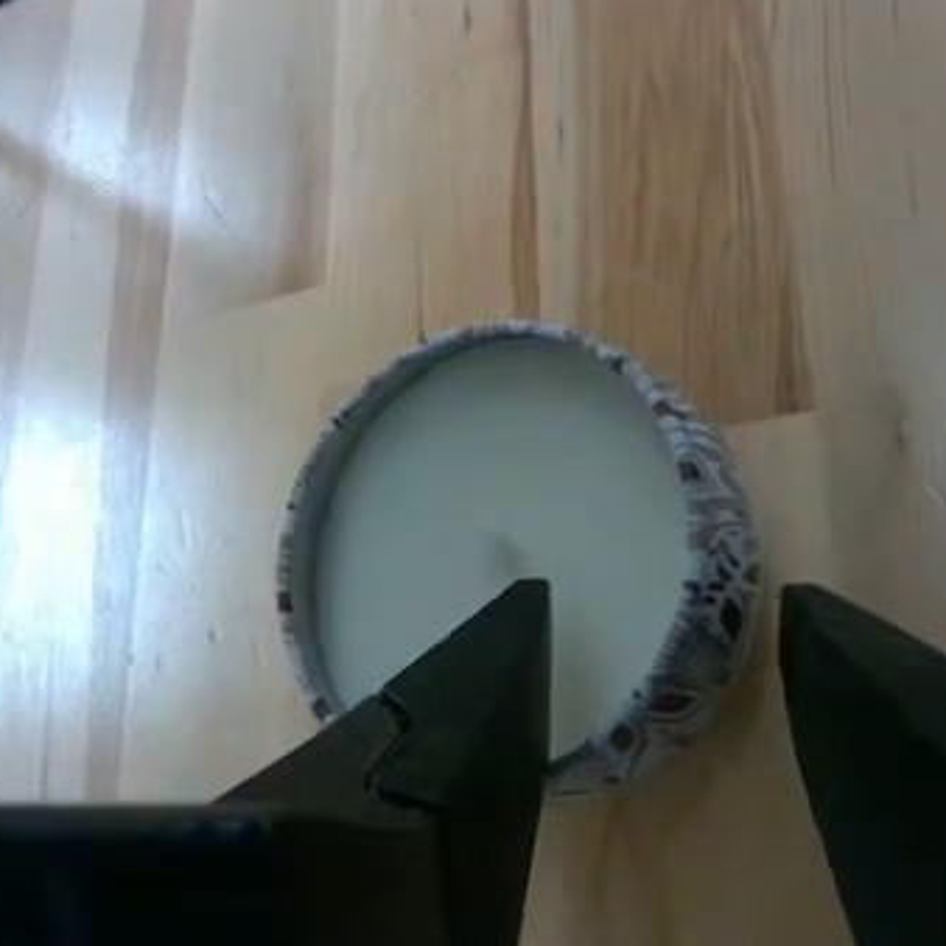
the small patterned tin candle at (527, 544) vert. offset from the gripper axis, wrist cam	Up by 10 millimetres.
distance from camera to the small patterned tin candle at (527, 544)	112 millimetres.
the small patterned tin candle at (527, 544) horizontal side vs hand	Left.
